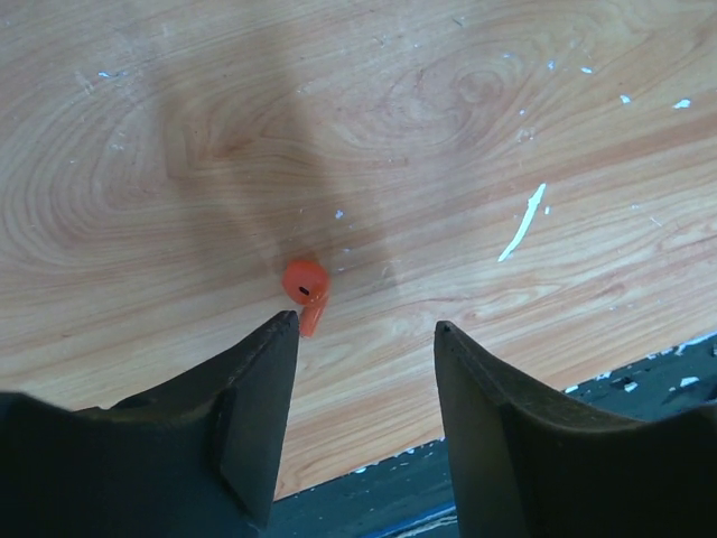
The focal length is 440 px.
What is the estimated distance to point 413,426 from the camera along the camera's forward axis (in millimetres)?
217

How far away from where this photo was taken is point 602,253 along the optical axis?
18.9 cm

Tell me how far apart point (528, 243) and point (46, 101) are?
0.165 m

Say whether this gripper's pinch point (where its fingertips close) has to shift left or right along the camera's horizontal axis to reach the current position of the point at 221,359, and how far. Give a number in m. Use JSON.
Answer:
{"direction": "left", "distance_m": 0.033}

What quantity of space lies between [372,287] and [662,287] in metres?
0.148

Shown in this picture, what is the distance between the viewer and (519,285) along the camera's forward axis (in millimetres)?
187

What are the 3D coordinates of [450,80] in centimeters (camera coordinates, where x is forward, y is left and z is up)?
(13.6, -2.7, 6.0)

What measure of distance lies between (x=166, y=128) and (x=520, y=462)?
0.396 ft

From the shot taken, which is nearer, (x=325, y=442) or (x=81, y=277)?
(x=81, y=277)

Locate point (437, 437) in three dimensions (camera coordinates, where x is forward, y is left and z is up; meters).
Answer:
(0.227, -0.037, -0.085)

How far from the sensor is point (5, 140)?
11.5 cm

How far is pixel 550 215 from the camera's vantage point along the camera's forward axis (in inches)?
6.76

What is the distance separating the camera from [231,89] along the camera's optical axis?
12.2 cm

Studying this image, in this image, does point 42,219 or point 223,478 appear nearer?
point 223,478

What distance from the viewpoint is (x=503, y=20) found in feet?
0.428

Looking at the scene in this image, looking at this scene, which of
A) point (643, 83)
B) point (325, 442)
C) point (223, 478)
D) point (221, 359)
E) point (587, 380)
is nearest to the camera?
point (223, 478)

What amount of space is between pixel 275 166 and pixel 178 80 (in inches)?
1.37

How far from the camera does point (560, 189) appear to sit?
0.547ft

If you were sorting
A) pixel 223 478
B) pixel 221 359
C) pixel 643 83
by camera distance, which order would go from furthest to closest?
pixel 643 83
pixel 221 359
pixel 223 478

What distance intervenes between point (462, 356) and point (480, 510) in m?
0.034

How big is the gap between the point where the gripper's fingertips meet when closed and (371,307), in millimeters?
25

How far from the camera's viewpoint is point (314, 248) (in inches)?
6.07

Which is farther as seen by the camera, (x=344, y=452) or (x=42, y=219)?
(x=344, y=452)

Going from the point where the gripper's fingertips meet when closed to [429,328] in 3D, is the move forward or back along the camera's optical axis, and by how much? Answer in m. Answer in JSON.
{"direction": "forward", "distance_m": 0.037}

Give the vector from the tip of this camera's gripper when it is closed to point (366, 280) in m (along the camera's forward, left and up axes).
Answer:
(0.017, -0.001, 0.016)

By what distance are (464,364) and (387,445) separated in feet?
0.448

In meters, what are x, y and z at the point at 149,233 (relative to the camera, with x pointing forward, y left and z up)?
(0.137, 0.068, 0.012)
